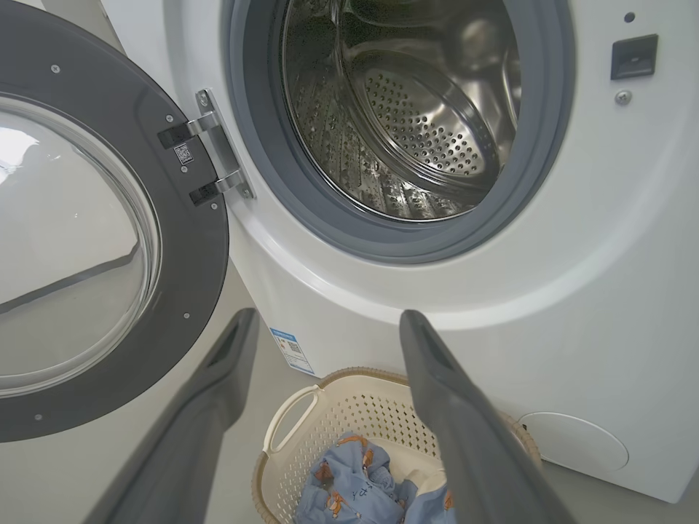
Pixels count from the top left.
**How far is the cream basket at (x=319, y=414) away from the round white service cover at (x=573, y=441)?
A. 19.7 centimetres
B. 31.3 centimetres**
B. 31.3 centimetres

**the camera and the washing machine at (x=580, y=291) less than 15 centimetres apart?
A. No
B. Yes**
A. No

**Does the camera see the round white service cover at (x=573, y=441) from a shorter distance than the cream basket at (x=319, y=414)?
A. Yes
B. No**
A. Yes

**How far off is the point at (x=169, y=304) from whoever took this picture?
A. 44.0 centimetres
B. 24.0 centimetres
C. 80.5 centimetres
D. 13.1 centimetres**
A. 44.0 centimetres

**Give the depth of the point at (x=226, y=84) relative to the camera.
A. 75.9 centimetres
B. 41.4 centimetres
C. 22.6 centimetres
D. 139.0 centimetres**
B. 41.4 centimetres

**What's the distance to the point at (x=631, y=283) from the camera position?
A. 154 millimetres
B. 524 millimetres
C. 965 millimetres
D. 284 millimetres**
D. 284 millimetres

